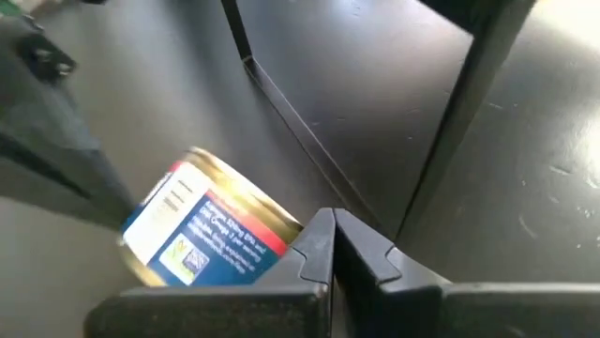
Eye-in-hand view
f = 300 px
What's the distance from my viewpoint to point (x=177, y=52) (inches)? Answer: Its depth is about 11.2 inches.
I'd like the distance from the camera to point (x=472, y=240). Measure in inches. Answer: It's 6.4 inches away.
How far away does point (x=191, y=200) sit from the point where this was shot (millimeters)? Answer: It's about 104 millimeters away.
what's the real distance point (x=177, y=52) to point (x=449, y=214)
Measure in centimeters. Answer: 26.9 centimeters
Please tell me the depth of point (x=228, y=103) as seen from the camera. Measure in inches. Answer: Close to 9.5 inches.
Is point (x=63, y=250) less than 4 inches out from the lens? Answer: Nope.
